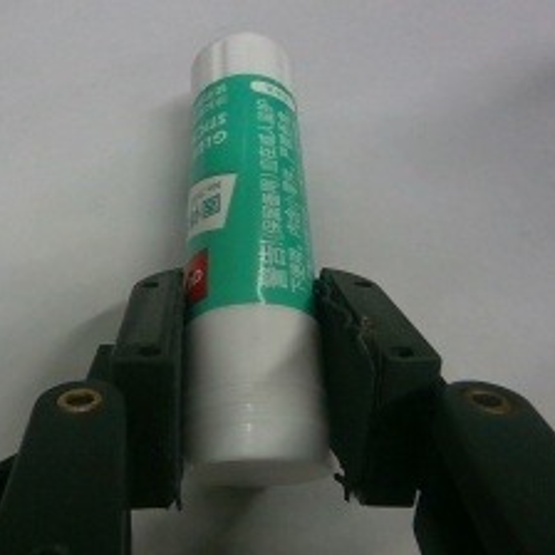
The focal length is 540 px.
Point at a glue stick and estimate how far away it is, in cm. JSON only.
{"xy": [253, 415], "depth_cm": 7.5}
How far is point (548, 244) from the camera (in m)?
0.136
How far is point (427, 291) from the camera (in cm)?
12.6
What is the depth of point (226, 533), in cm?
9.9
